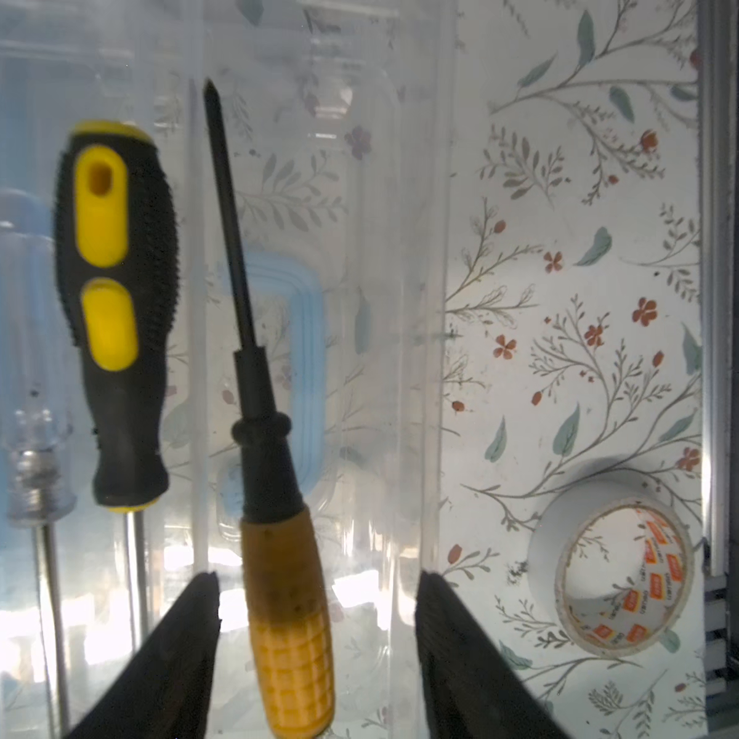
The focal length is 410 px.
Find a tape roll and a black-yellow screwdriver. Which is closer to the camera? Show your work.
Tape roll: pixel (620, 589), depth ≈ 26.7 cm
Black-yellow screwdriver: pixel (115, 321), depth ≈ 9.2 cm
Depths: 9.2 < 26.7
Closer to the camera: black-yellow screwdriver
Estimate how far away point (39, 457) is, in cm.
10.3
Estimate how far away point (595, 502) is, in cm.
24.0
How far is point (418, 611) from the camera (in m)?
0.094
